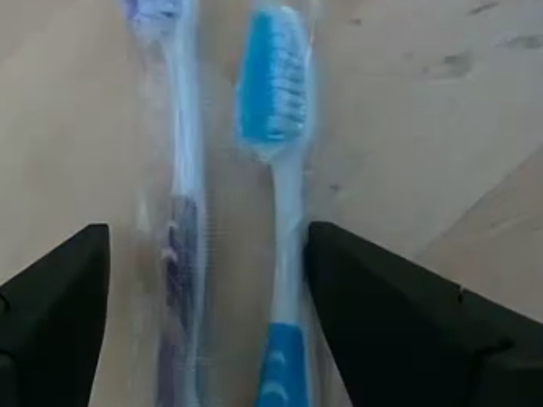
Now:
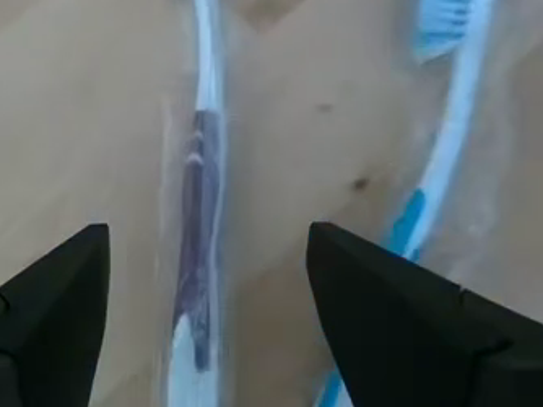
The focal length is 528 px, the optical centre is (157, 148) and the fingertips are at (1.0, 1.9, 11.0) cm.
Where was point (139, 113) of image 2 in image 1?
[104, 200]
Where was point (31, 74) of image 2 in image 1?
out of view
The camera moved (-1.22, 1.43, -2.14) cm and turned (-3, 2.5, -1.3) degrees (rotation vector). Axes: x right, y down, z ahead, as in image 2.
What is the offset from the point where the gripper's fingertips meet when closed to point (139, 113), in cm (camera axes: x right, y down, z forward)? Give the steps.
In image 1: (104, 200)
Lens distortion: small
Without the rotation = (104, 200) rotated by (3, -2.5, 1.3) degrees = (80, 171)
Disparity in x = 80 - 139 = -59 px
Pixels from centre = 80 - 157 = -77 px
Depth = (focal length * move right - pixels from centre * move ahead) / disparity = (528 * (-1.22) - (-77) * (-2.14)) / (-59) = (-644.16 - 164.78) / (-59) = -808.94 / (-59) = 13.7 cm
Right of the camera = (x - centre x) * depth / focal length = (139 - 157) * 13.7 / 528 = -0.5 cm
Down from the camera = (y - centre y) * depth / focal length = (113 - 148) * 13.7 / 528 = -0.9 cm
From the fingertips = (right, down, depth) - fingertips = (-0.5, -0.9, 13.7) - (1.0, 1.9, 11.0) = (-1.5, -2.8, 2.7) cm
If I closed now, would that point be between the fingertips? no
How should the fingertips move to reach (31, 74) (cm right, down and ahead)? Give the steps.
In image 1: out of view, so can't triangulate
Estimated depth: about 14.3 cm
Right of the camera = (x - centre x) * depth / focal length = (31 - 157) * 14.3 / 528 = -3.4 cm
Down from the camera = (y - centre y) * depth / focal length = (74 - 148) * 14.3 / 528 = -2.0 cm
From the fingertips = (right, down, depth) - fingertips = (-3.4, -2.0, 14.3) - (1.0, 1.9, 11.0) = (-4.4, -3.9, 3.3) cm
If I closed now, would that point be between the fingertips? no
